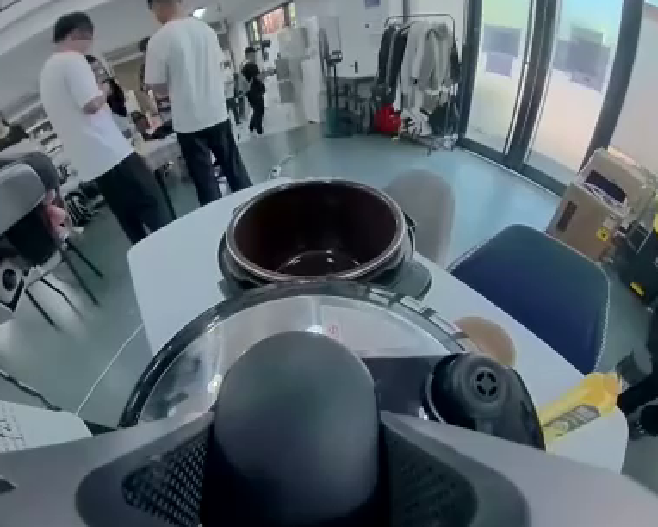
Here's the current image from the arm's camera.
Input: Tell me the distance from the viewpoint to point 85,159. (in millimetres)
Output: That's 1141 mm.
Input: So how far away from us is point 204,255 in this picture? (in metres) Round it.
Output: Around 0.70 m.
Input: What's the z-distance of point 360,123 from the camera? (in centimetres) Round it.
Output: It's 403 cm away.
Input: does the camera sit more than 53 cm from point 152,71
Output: Yes.
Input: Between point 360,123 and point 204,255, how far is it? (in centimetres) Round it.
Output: Just about 411 cm.
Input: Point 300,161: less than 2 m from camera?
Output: No.
